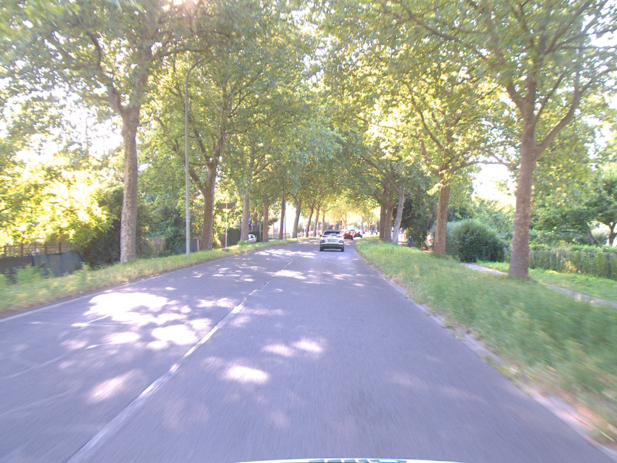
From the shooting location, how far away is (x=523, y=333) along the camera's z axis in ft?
24.5

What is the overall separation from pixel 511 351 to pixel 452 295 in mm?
2881

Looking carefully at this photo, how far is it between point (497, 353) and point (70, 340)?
18.2 ft

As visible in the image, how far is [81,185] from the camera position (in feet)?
105

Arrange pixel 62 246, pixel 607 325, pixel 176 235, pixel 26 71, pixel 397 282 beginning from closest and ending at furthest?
pixel 607 325 < pixel 397 282 < pixel 26 71 < pixel 62 246 < pixel 176 235

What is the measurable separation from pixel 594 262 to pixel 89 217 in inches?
1101

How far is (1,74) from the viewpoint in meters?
20.4

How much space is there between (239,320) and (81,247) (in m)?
29.5

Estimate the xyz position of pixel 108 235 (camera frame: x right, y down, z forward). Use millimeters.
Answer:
(-11851, 228, 37290)

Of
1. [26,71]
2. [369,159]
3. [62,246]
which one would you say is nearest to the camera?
[26,71]

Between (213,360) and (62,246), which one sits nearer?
(213,360)

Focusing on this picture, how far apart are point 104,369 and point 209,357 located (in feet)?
3.93

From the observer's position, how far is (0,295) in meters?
12.3

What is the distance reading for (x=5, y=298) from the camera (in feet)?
39.8

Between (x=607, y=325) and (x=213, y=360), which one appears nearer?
(x=607, y=325)

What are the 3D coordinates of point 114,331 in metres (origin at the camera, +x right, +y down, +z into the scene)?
(-2.85, 1.40, 9.25)

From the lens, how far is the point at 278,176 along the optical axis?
2387 inches

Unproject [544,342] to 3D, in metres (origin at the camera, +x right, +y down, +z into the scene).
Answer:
(2.63, 1.18, 6.90)

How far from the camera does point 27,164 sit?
27568 millimetres

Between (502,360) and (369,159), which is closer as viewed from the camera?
(502,360)

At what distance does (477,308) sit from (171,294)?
25.7 feet

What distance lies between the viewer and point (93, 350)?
7.83 m

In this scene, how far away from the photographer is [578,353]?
6907 mm
